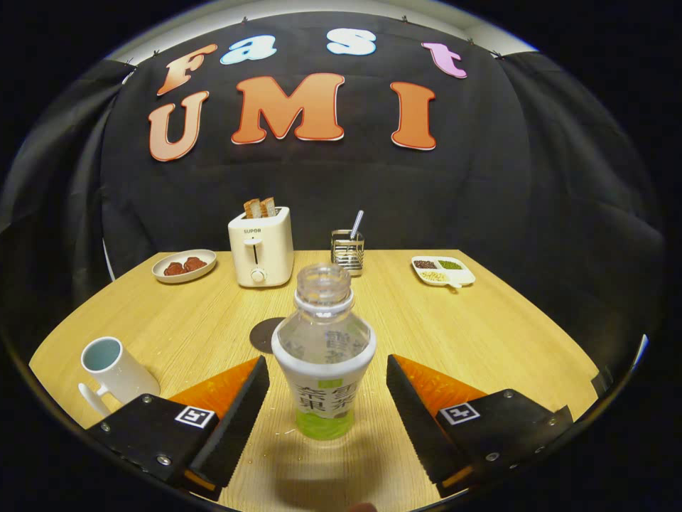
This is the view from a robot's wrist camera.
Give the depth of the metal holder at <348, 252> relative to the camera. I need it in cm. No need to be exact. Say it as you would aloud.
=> Fifty-three centimetres.
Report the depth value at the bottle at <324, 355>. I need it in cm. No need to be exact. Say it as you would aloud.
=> Eleven centimetres.
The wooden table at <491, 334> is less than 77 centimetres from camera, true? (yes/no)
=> Yes.
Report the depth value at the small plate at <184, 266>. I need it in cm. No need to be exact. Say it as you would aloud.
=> Fifty-three centimetres.
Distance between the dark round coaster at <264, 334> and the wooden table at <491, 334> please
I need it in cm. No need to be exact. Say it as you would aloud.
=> Thirty-nine centimetres.
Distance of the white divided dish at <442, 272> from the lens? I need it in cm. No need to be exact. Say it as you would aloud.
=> Fifty-three centimetres.
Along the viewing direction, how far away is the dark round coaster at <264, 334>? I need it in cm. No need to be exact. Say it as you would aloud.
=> Thirty-three centimetres.
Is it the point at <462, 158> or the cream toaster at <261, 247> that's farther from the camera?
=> The point at <462, 158>.
